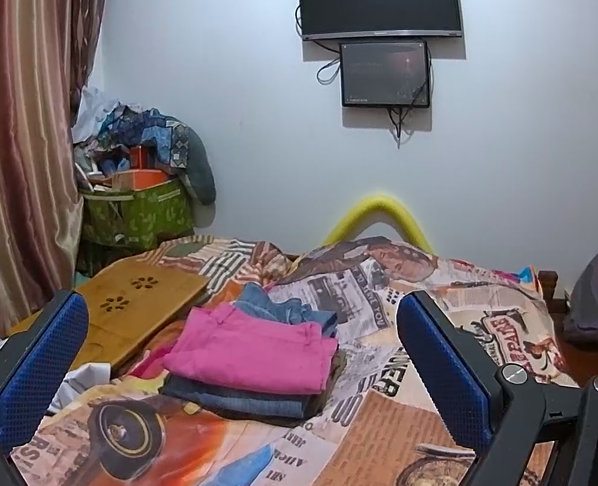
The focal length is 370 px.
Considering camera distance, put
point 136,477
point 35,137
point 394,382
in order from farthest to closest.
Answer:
point 35,137, point 394,382, point 136,477

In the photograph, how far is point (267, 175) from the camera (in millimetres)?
1884

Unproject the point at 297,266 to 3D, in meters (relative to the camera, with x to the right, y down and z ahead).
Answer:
(-0.003, 0.070, 1.099)

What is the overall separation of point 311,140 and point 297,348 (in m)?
1.346

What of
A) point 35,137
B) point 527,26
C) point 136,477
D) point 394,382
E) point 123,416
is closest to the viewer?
point 136,477

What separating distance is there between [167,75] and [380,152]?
127.0 centimetres

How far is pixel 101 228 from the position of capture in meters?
1.744

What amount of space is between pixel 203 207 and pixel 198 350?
5.235 feet

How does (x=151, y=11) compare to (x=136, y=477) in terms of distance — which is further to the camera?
(x=151, y=11)

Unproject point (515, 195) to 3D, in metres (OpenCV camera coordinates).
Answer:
(1.030, -0.183, 1.523)

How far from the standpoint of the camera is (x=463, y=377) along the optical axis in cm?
8.7

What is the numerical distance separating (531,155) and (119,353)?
5.727 ft

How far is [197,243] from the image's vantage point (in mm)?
1384

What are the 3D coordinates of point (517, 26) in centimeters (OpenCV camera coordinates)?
(104.4, -90.6, 124.7)

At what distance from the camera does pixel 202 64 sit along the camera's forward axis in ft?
5.840

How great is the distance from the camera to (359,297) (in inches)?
33.90

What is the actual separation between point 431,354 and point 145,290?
1.009 m

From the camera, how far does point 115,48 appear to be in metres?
1.916

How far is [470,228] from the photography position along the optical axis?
1.646 m

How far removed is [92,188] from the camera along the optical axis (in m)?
1.700

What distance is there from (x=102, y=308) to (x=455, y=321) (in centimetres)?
85.7

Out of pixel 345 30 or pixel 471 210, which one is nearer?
pixel 345 30

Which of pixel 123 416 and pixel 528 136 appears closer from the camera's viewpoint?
pixel 123 416
